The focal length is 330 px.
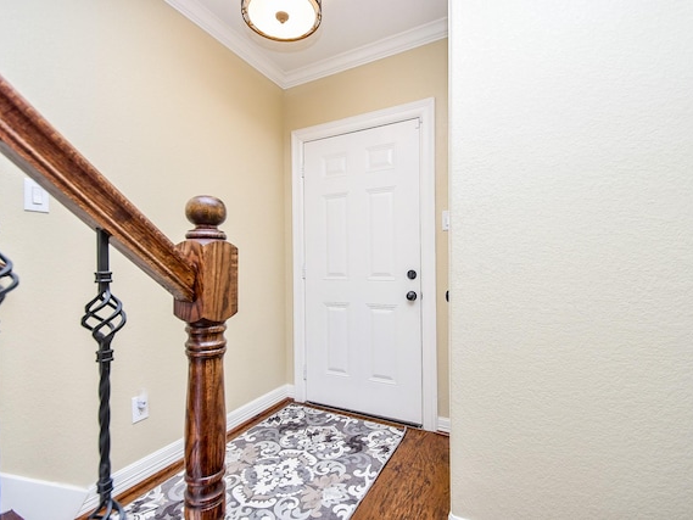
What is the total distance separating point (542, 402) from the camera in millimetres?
1163

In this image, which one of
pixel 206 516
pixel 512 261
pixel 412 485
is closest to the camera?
pixel 206 516

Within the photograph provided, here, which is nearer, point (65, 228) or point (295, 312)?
point (65, 228)

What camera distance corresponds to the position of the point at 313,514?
141cm

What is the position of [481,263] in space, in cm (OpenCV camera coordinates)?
(51, 1, 125)

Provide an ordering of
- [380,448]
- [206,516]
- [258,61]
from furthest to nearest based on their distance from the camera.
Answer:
1. [258,61]
2. [380,448]
3. [206,516]

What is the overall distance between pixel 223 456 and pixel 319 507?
43.4 inches

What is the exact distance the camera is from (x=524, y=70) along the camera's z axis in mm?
1198

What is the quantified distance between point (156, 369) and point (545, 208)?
1911 millimetres

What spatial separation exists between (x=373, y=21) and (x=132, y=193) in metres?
1.71

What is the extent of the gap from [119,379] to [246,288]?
0.87 metres

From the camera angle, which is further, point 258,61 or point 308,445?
point 258,61

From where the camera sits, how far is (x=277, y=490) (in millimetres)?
1557

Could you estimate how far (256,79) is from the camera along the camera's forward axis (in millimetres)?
2361

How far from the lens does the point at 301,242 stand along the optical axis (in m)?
2.55

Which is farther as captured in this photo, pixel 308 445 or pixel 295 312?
pixel 295 312

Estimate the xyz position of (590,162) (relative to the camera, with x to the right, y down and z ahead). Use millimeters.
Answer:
(820, -328, 1117)

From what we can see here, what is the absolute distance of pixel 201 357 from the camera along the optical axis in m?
0.61

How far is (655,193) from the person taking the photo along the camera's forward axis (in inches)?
41.3

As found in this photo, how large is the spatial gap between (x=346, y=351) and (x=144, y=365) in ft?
4.13

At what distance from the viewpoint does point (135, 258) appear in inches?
21.0

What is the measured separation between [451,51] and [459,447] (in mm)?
1547

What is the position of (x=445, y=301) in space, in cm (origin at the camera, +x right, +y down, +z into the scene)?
(62, 26, 208)
